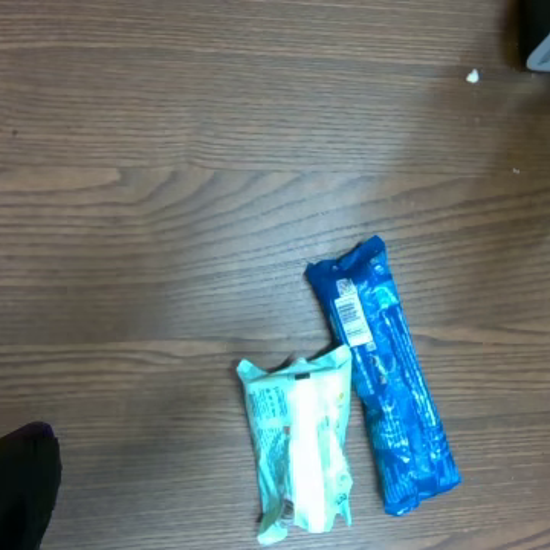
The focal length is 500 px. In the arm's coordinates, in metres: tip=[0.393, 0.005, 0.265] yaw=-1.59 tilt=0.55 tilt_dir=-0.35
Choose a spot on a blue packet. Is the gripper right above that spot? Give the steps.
Blue packet: at (353, 284)
Going straight down, the gripper lands at: (237, 345)
Error right in the picture ≈ 0.079 m
Error up in the picture ≈ 0.045 m
Picture right, in the arm's axes = (cos(yaw), sin(yaw)) = (cos(-1.59), sin(-1.59)) = (-0.019, -1.000)
Picture up, in the arm's axes = (-sin(yaw), cos(yaw)) = (1.000, -0.019)
Move = error right · picture right + error up · picture up = 0.079 · (-0.019, -1.000) + 0.045 · (1.000, -0.019) = (0.043, -0.080) m
Goal = tip + move = (0.393, 0.005) + (0.043, -0.080) = (0.436, -0.075) m
Distance to move = √(0.043² + (-0.080)²) = 0.091 m
Lined up (within 0.02 m)? 0.091 ≥ 0.02, so no
